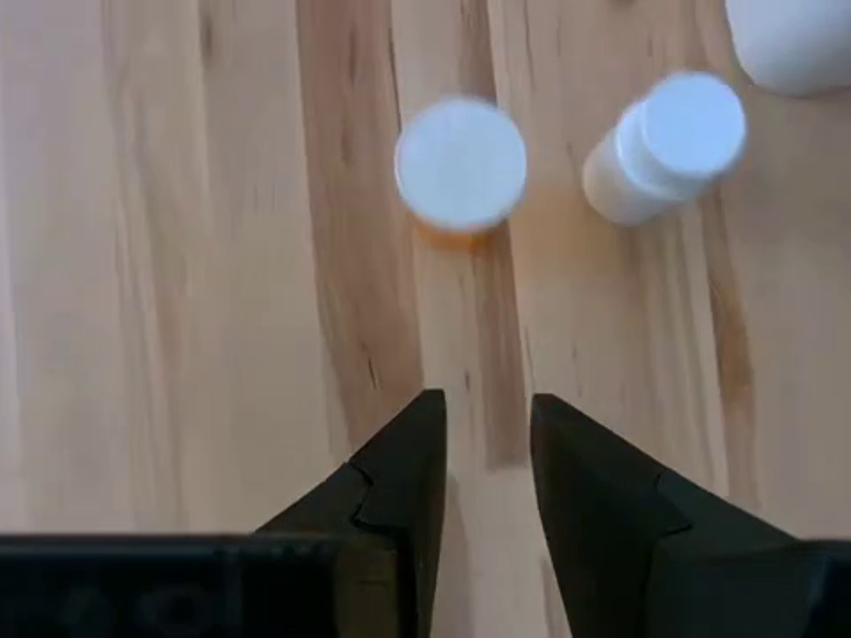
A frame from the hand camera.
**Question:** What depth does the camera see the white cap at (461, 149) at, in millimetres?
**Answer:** About 192 mm.

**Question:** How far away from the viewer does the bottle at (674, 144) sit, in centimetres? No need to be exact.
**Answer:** Its depth is about 19 cm.

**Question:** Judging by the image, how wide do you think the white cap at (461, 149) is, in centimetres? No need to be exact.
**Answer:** It measures about 4 cm.

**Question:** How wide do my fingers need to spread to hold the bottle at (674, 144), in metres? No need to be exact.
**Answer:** Maybe 0.04 m.

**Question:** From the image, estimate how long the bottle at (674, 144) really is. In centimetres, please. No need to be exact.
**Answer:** It measures roughly 7 cm.

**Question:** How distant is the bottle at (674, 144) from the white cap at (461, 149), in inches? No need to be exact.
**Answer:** The distance is about 3 in.

